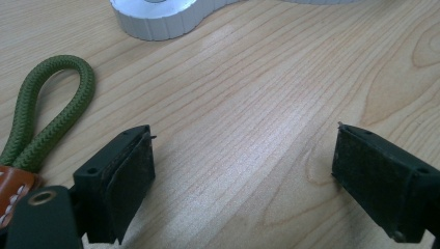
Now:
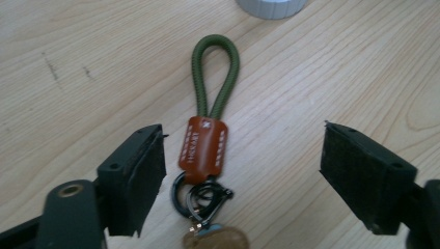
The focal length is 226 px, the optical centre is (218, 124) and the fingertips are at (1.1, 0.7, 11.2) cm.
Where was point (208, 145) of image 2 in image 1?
out of view
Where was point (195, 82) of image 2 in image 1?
[15, 114]
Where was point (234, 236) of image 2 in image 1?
out of view
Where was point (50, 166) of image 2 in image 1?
out of view
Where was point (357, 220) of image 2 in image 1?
out of view
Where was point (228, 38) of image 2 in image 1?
[85, 61]
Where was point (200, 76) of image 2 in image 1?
[27, 106]
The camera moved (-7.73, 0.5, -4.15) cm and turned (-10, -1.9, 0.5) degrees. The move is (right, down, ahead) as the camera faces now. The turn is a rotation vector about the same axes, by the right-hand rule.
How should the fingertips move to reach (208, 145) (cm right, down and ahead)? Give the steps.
Same point in image 1: out of view, so can't triangulate
Depth by eye ~ 13.1 cm
Right of the camera = (x - centre x) * depth / focal length = (208 - 218) * 13.1 / 226 = -0.6 cm
Down from the camera = (y - centre y) * depth / focal length = (145 - 124) * 13.1 / 226 = 1.2 cm
From the fingertips = (right, down, depth) - fingertips = (-0.6, 1.2, 13.1) - (1.1, 0.7, 11.2) = (-1.7, 0.5, 1.9) cm
Would closing now pinch that exact spot? no
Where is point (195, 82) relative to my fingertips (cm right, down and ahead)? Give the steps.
Same point in image 1: (15, 114)
Lens distortion: small
With the camera's turn undone = (15, 114) rotated by (10, 1.9, -0.5) degrees = (24, 76)
Disparity in x = 24 - 195 = -171 px
Pixels from centre = 24 - 218 = -194 px
Depth = (focal length * move right - pixels from centre * move ahead) / disparity = (226 * (-7.73) - (-194) * (-4.15)) / (-171) = (-1746.98 - 805.1) / (-171) = -2552.08 / (-171) = 14.9 cm
Right of the camera = (x - centre x) * depth / focal length = (195 - 218) * 14.9 / 226 = -1.5 cm
Down from the camera = (y - centre y) * depth / focal length = (82 - 124) * 14.9 / 226 = -2.8 cm
From the fingertips = (right, down, depth) - fingertips = (-1.5, -2.8, 14.9) - (1.1, 0.7, 11.2) = (-2.6, -3.5, 3.7) cm
Would closing now pinch that exact spot? no
